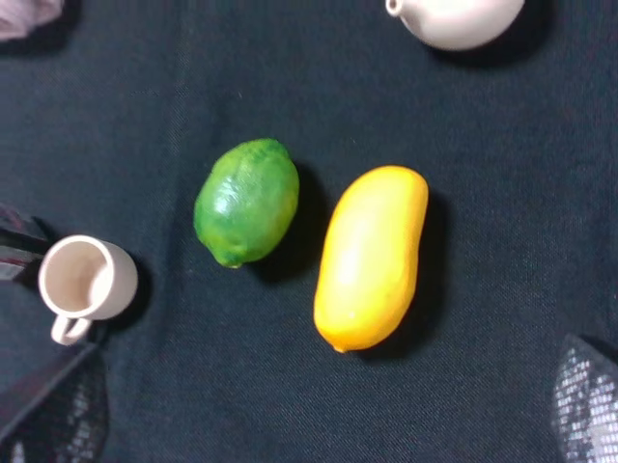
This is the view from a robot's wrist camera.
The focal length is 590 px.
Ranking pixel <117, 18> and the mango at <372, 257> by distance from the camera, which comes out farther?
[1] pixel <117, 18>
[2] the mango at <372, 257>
[1] pixel <117, 18>
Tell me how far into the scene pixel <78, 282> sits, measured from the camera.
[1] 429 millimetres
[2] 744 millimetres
[1] 429 millimetres
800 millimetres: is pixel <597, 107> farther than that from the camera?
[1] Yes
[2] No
[2] No
